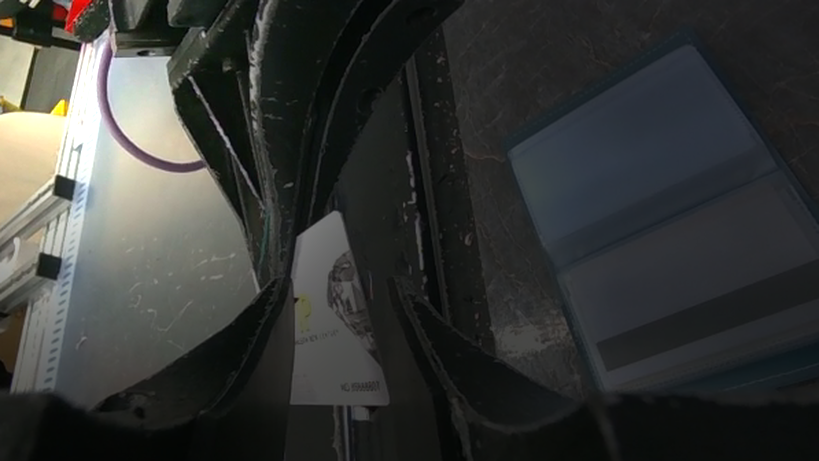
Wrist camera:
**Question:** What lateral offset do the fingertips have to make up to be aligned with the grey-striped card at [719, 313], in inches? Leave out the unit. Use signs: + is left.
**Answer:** -5.7

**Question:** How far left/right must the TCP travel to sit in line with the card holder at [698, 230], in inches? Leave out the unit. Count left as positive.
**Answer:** -5.7

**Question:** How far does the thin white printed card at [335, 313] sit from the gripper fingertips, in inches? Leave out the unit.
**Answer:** 1.0

